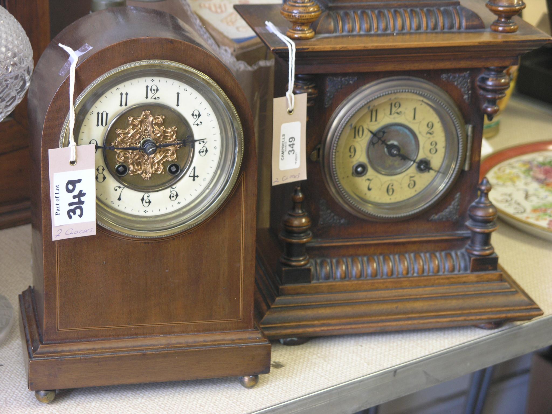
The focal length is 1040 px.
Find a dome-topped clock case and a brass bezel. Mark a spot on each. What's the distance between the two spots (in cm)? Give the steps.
Dome-topped clock case: at (144, 211), depth ≈ 80.4 cm
Brass bezel: at (216, 182), depth ≈ 81.2 cm
Gap in the image plane ≈ 6.0 cm
Depth gap = 81.2 − 80.4 = 0.8 cm
Straight-line distance = √(gap in the image plane² + depth gap²) = √(6.0² + 0.8²) = 6.1 cm
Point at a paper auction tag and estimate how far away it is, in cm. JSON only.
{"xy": [72, 192], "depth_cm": 76.6}
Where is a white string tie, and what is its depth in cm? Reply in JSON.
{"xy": [71, 102], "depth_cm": 74.6}
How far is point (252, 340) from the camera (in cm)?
85.2
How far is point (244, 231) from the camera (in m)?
0.83
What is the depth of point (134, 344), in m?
0.83
